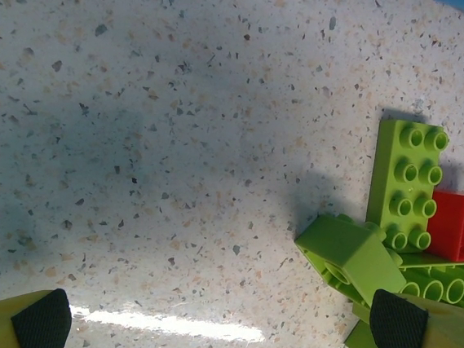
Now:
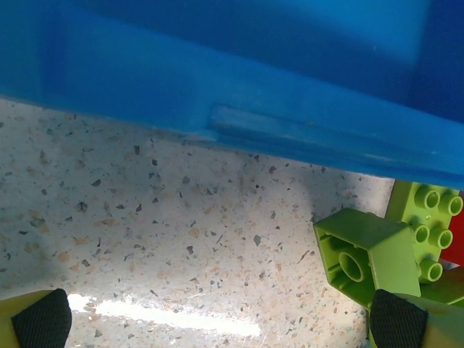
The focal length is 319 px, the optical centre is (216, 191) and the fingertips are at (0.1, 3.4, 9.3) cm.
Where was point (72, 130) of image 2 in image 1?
[55, 154]
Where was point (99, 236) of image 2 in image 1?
[84, 252]
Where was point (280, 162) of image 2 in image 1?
[256, 175]
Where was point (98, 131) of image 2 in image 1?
[79, 154]
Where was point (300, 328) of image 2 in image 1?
[282, 332]
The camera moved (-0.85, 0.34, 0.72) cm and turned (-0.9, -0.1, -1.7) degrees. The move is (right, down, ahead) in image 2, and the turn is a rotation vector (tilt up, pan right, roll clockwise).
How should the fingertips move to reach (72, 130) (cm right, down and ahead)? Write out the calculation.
In image 1: (55, 154)
Lens distortion: small
Corrected for the turn = (55, 154) rotated by (0.9, 0.1, 1.7) degrees = (57, 144)
Shift in x = 57 - 72 = -15 px
Pixels from centre = 57 - 216 = -159 px
Depth = (focal length * move right - pixels from centre * move ahead) / shift = (319 * (-0.85) - (-159) * 0.72) / (-15) = (-271.15 - (-114.48)) / (-15) = -156.67 / (-15) = 10.4 cm
Right of the camera = (x - centre x) * depth / focal length = (72 - 216) * 10.4 / 319 = -4.7 cm
Down from the camera = (y - centre y) * depth / focal length = (130 - 191) * 10.4 / 319 = -2.0 cm
From the fingertips = (right, down, depth) - fingertips = (-4.7, -2.0, 10.4) - (0.1, 3.4, 9.3) = (-4.8, -5.4, 1.1) cm
Would closing now pinch that exact spot? no
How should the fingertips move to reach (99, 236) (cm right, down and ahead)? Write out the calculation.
In image 1: (84, 252)
Lens distortion: small
Corrected for the turn = (84, 252) rotated by (0.9, 0.1, 1.7) degrees = (83, 243)
Shift in x = 83 - 99 = -16 px
Pixels from centre = 83 - 216 = -133 px
Depth = (focal length * move right - pixels from centre * move ahead) / shift = (319 * (-0.85) - (-133) * 0.72) / (-16) = (-271.15 - (-95.76)) / (-16) = -175.39 / (-16) = 11.0 cm
Right of the camera = (x - centre x) * depth / focal length = (99 - 216) * 11.0 / 319 = -4.0 cm
Down from the camera = (y - centre y) * depth / focal length = (236 - 191) * 11.0 / 319 = 1.6 cm
From the fingertips = (right, down, depth) - fingertips = (-4.0, 1.6, 11.0) - (0.1, 3.4, 9.3) = (-4.1, -1.8, 1.7) cm
Would closing now pinch that exact spot? no
